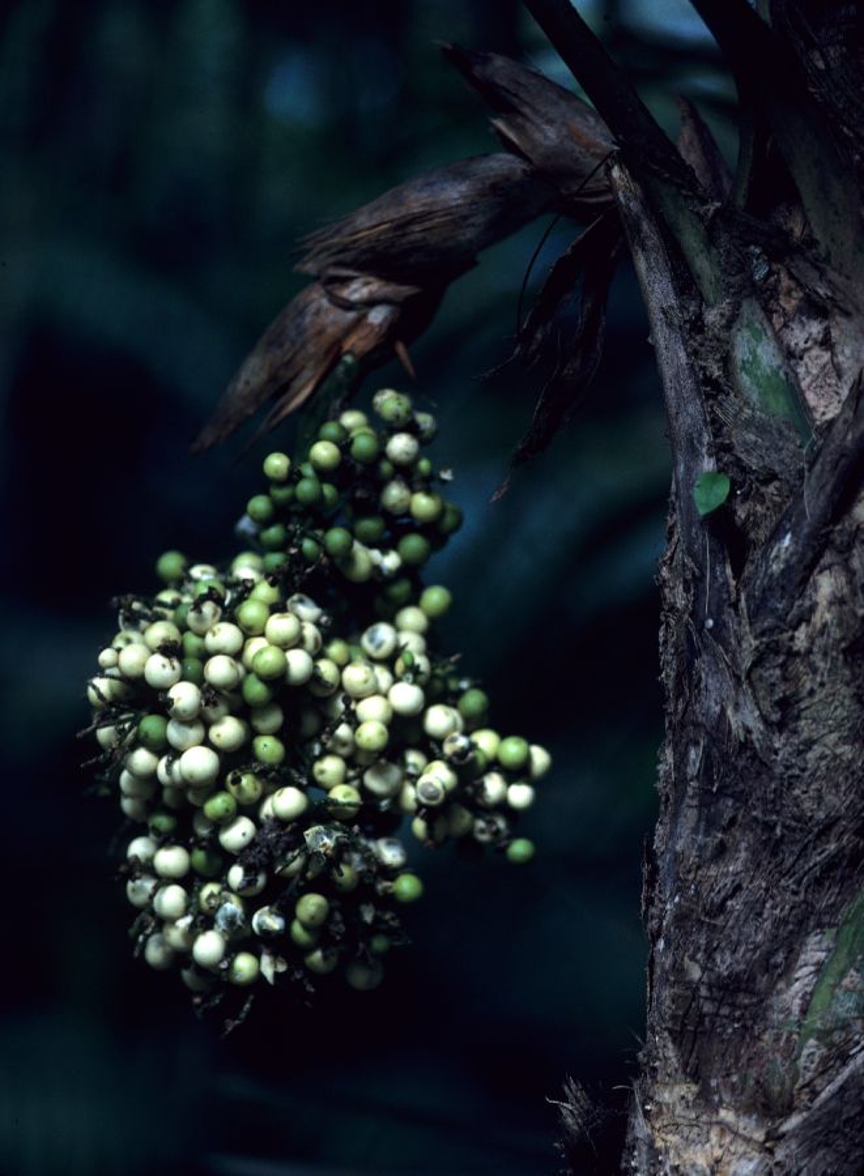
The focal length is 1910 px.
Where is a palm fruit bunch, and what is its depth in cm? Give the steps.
Position in the image: (302, 724)
Opposite edges: (245, 985), (375, 395)
Apparent size = √((375 - 245)² + (985 - 395)²) = 604 px
Physical size ≈ 26.7 cm
Depth = focal length × physical size / apparent size = 1910 × 26.7 / 604 = 84.4 cm
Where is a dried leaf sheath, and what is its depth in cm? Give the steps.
Position in the image: (379, 280)
Opposite edges: (194, 447), (520, 160)
Apparent size = √((520 - 194)² + (447 - 160)²) = 434 px
Physical size ≈ 20.2 cm
Depth = focal length × physical size / apparent size = 1910 × 20.2 / 434 = 88.9 cm
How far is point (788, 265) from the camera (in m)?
0.722
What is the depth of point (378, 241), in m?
0.869
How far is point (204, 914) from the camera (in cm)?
82.7
